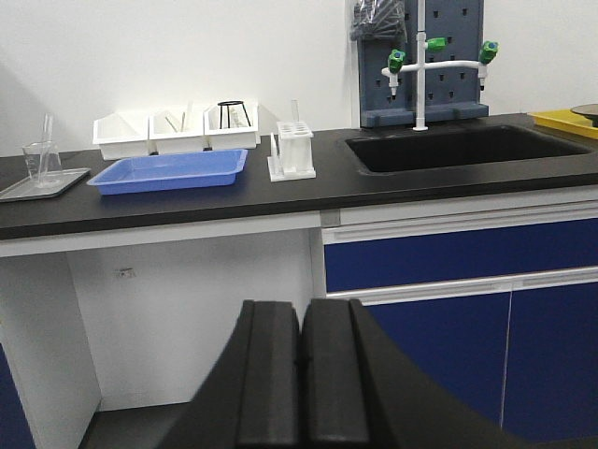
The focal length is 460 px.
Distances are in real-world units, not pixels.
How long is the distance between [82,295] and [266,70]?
2.877 feet

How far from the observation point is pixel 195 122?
1.532m

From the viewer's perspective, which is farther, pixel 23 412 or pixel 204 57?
pixel 204 57

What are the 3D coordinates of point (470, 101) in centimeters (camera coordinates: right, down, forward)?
(57.0, -36.0, 154.7)

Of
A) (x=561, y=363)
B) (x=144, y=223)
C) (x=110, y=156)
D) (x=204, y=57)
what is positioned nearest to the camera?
(x=144, y=223)

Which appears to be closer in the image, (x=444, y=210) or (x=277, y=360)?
(x=277, y=360)

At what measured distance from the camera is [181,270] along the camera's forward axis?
1.308m

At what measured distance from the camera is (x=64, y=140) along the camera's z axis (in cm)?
154.3

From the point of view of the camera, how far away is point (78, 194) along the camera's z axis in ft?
3.351

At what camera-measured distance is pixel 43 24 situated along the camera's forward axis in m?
1.430

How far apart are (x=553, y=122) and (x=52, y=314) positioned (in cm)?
141.5

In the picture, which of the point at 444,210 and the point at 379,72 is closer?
the point at 444,210

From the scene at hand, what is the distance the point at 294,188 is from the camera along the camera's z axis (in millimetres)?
945

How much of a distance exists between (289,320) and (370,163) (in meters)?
1.324

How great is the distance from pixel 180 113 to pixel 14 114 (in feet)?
1.730

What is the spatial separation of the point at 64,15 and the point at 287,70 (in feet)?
2.276

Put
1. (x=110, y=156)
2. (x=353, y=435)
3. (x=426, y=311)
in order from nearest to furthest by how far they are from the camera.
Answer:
(x=353, y=435)
(x=426, y=311)
(x=110, y=156)

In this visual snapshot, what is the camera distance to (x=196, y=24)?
1.452m

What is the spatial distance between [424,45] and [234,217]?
0.843m

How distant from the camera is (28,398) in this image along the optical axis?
3.384ft

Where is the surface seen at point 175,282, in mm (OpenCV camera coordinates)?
(-349, 207, 1318)

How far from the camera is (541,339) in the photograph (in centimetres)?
103.1

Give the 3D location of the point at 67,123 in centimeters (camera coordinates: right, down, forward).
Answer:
(-75.1, -28.4, 152.5)
